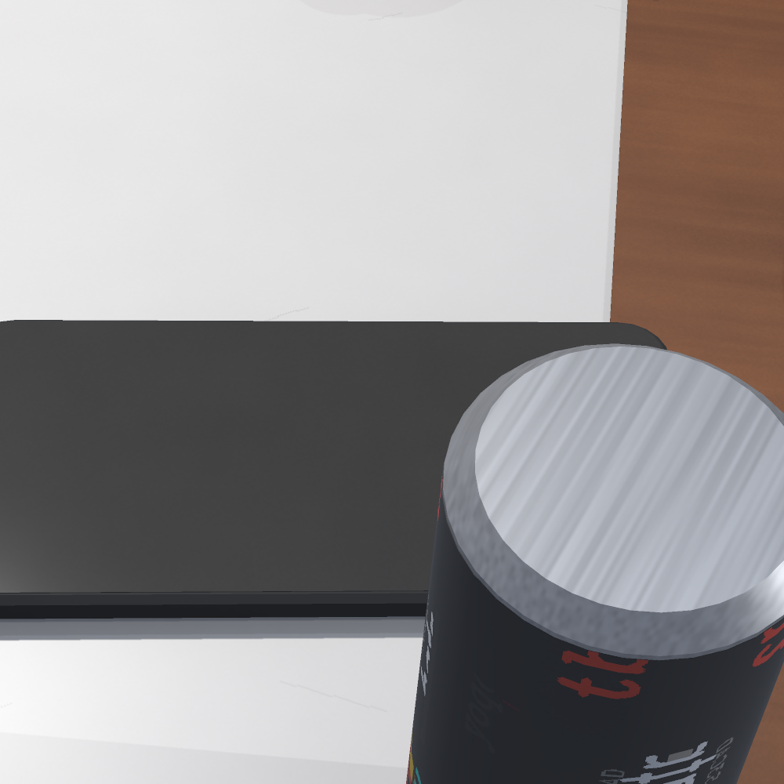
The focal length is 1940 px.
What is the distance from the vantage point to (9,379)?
1.408 ft

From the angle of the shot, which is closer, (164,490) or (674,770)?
(674,770)

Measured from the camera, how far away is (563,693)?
0.259 metres

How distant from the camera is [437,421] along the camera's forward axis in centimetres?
42.8

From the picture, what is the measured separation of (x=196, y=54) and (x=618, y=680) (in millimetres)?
302

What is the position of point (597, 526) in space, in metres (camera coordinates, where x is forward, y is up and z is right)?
(0.256, -0.018, 0.027)

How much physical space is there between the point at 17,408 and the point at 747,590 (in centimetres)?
21.7

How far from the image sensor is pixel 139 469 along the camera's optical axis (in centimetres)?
41.5

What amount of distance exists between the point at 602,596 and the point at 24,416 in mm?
205

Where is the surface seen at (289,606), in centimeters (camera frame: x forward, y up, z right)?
(39.8, -4.4, -2.1)

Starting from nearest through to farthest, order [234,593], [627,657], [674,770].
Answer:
[627,657], [674,770], [234,593]

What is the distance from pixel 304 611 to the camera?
0.399 m

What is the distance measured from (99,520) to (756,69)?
22.7 centimetres

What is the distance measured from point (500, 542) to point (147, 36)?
29.9 centimetres

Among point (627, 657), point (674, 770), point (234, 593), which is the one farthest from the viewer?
point (234, 593)

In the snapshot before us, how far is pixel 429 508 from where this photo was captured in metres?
0.412

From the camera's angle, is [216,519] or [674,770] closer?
[674,770]

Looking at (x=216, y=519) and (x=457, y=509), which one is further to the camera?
(x=216, y=519)

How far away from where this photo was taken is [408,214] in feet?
1.577

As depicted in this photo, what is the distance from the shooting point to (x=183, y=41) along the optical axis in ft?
1.700

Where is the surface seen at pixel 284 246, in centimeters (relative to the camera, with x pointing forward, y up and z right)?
(47.2, 3.5, -2.6)

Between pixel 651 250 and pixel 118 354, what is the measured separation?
0.134m

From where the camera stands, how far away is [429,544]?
406 millimetres
